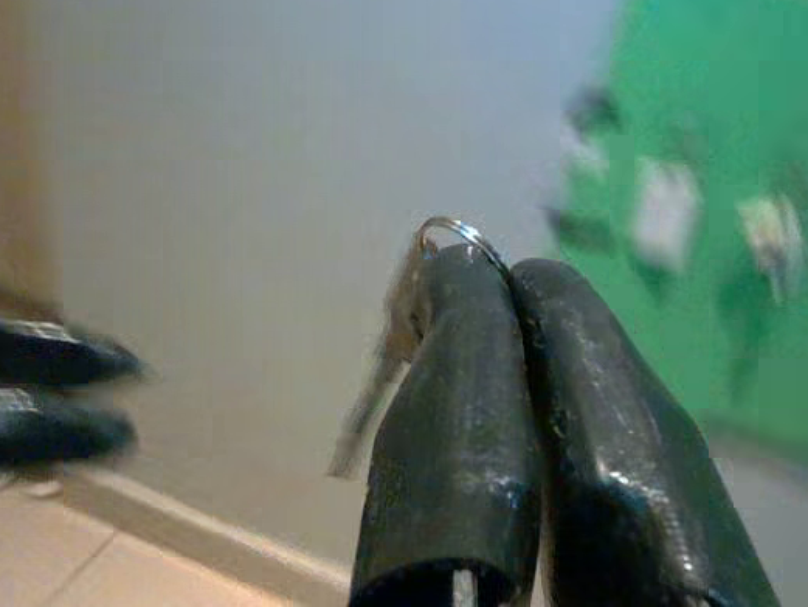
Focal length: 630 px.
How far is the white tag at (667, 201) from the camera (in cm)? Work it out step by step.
Real span ≈ 10.2 cm
Endpoints: (660, 269), (671, 163)
Span in the image = √((671 − 660)² + (269 − 163)²) = 107 px
Depth = focal length × real span / span in the image = 630 × 10.2 / 107 = 60.1 cm
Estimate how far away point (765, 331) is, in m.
0.584
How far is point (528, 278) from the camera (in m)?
0.083
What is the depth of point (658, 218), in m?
0.566
